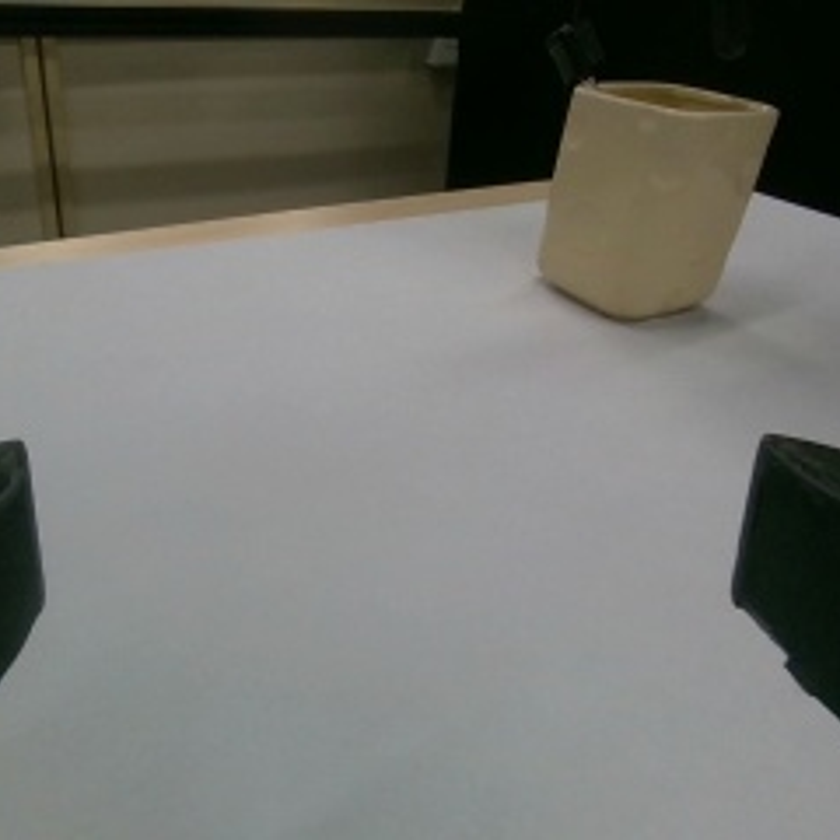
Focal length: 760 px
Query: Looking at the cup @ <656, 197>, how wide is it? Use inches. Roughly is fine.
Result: 4 in.
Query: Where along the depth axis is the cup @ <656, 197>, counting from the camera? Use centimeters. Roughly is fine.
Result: 37 cm.
